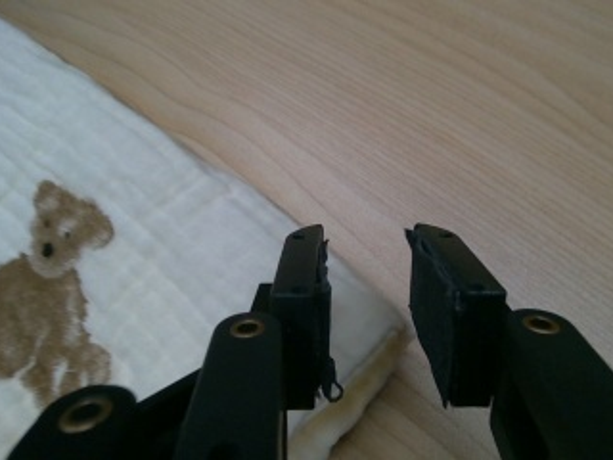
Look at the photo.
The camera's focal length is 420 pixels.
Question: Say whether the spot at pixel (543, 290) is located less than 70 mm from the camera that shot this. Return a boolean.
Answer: false

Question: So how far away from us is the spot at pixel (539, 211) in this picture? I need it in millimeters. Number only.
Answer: 142

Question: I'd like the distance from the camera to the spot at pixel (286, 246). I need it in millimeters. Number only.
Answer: 89

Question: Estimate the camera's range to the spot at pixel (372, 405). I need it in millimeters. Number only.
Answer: 120

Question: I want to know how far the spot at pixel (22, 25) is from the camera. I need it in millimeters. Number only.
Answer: 229

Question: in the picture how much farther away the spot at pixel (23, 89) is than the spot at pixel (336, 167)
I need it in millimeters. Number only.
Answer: 40

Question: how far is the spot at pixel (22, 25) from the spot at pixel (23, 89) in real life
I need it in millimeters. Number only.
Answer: 54

